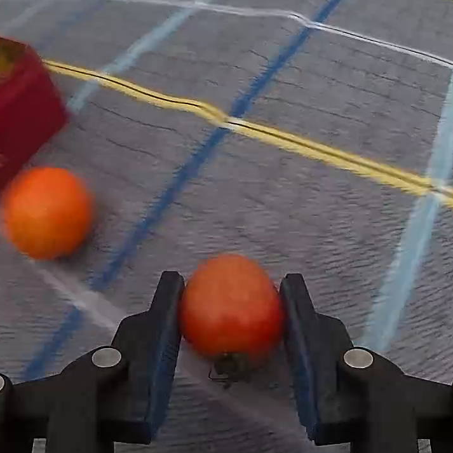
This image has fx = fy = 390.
To fit around the tomato, the fingers should spread 2.9cm.
The camera depth at the tomato is 9.9cm.
